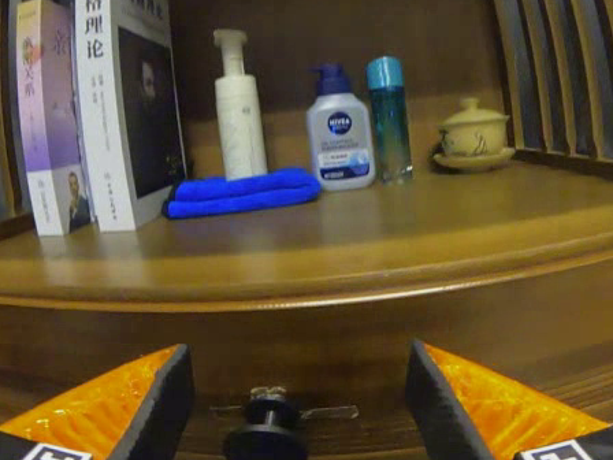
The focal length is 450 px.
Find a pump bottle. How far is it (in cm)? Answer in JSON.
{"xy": [238, 110], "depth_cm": 43.3}
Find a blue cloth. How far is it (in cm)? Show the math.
Location: (240, 195)
Endpoints: (169, 202), (319, 184)
Apparent size = sqrt((319 - 169)^2 + (202 - 184)^2) = 151 px
True size ≈ 13.3 cm
Distance from the camera = focal length * true size / apparent size = 450 * 13.3 / 151 = 39.6 cm
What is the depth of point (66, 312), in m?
0.193
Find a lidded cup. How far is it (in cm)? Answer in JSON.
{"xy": [472, 133], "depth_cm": 42.3}
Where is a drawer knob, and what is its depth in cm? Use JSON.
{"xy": [266, 440], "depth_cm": 15.8}
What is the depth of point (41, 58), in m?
0.324
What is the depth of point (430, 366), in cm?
12.4
